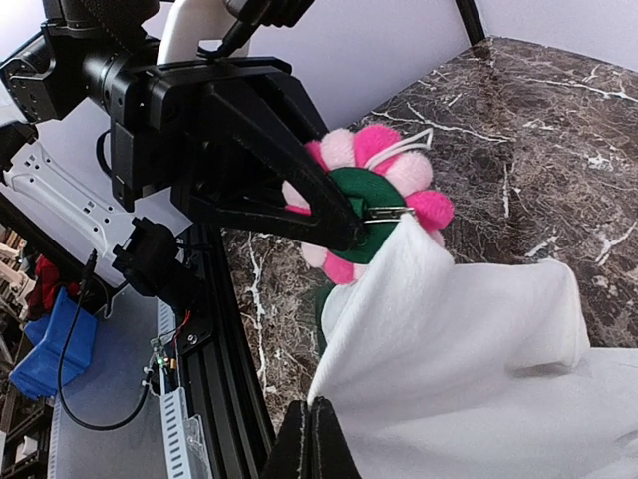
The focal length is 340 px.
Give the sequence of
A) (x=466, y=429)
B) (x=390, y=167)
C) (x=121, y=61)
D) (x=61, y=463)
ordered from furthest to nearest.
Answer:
1. (x=61, y=463)
2. (x=466, y=429)
3. (x=121, y=61)
4. (x=390, y=167)

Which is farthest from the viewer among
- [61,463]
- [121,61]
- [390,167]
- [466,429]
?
[61,463]

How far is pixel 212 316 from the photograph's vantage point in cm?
44.9

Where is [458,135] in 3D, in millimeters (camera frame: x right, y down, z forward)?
(210, -149, 437)

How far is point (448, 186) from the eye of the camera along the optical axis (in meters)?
0.39

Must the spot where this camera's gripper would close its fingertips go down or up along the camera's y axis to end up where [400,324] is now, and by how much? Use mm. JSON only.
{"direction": "up", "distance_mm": 23}

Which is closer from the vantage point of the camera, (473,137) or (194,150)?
(194,150)

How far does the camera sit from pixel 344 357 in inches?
4.16

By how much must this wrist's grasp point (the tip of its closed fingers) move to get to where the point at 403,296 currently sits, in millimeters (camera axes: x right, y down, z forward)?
(31, -33, 17)

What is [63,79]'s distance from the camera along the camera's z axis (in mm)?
157

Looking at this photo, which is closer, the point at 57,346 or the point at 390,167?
the point at 390,167

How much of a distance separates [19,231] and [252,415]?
588 mm

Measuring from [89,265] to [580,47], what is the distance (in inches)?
33.85

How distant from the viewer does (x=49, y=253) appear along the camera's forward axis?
1.836 feet

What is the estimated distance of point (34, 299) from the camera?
52.9 centimetres

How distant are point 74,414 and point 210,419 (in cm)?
37.6

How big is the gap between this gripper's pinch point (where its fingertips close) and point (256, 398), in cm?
27.8

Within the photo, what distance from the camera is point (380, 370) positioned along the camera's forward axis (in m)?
0.12

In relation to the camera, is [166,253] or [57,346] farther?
[57,346]

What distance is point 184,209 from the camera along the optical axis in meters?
0.15

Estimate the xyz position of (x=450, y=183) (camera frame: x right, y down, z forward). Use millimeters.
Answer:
(172, -70, 391)

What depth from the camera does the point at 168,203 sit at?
0.63 metres

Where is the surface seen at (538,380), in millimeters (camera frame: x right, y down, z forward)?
(172, 105, 202)

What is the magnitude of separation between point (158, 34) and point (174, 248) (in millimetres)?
354

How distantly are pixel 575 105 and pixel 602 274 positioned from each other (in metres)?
0.28

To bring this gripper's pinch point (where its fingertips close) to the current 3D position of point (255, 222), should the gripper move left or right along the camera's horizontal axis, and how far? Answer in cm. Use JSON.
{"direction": "left", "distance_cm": 2.3}

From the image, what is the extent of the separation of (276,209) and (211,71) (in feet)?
0.21
